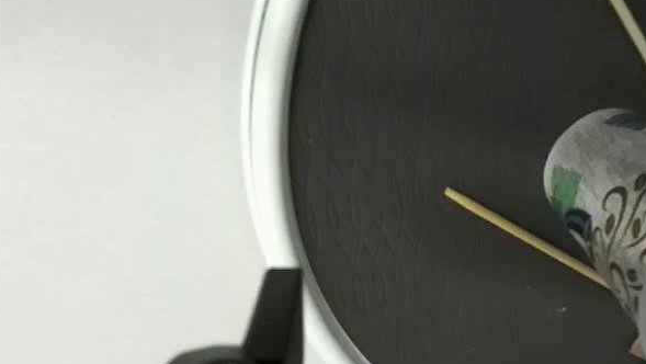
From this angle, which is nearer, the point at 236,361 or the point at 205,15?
the point at 236,361

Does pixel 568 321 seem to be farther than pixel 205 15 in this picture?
Yes

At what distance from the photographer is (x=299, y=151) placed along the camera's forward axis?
35.1 centimetres

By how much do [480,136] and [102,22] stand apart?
6.65 inches

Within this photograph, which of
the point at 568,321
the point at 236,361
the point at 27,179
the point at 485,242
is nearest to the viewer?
the point at 236,361

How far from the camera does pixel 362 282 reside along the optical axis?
38.6 cm

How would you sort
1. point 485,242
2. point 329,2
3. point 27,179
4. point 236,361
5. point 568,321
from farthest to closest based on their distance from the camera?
point 568,321 → point 485,242 → point 27,179 → point 329,2 → point 236,361

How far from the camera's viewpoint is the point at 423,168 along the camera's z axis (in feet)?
1.200

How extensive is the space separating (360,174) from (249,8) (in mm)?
86

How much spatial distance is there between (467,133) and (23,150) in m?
0.193

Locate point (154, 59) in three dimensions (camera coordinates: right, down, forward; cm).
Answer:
(-7.0, -5.1, 34.3)

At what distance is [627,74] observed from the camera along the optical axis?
0.363 metres

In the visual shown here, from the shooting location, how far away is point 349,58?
1.105 feet

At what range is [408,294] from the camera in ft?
1.292

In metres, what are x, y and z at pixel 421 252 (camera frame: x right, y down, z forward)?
(0.048, 0.034, 0.385)

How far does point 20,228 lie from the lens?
0.367 m

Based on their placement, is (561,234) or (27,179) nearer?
(27,179)

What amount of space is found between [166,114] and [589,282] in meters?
0.229

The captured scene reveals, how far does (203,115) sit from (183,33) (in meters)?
0.037

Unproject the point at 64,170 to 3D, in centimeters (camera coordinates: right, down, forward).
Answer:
(-11.2, -0.5, 35.8)

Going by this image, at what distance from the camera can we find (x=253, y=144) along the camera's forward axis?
13.29 inches

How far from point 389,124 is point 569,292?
0.142 metres

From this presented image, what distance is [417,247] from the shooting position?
15.07 inches
